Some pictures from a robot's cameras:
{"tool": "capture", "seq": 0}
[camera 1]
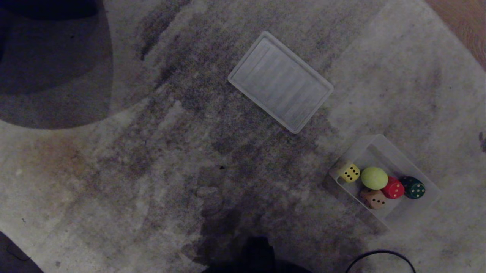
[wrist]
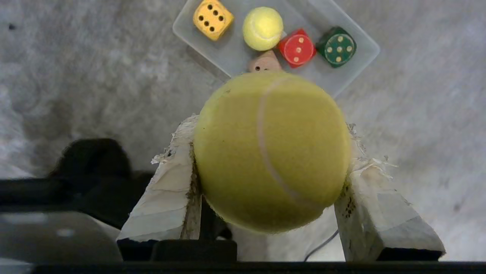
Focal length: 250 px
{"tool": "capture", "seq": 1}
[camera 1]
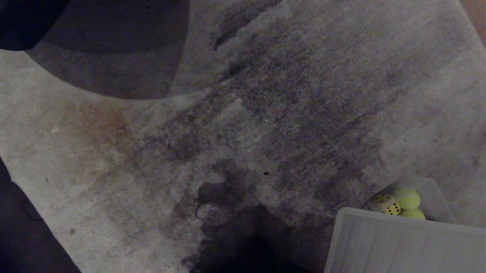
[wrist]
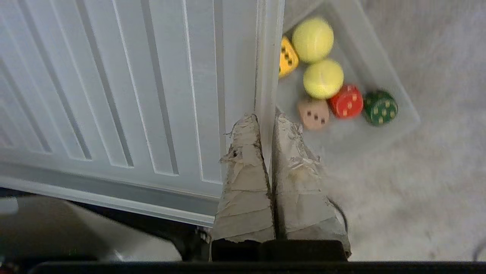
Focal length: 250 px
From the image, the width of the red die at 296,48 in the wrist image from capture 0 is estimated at 5 centimetres.
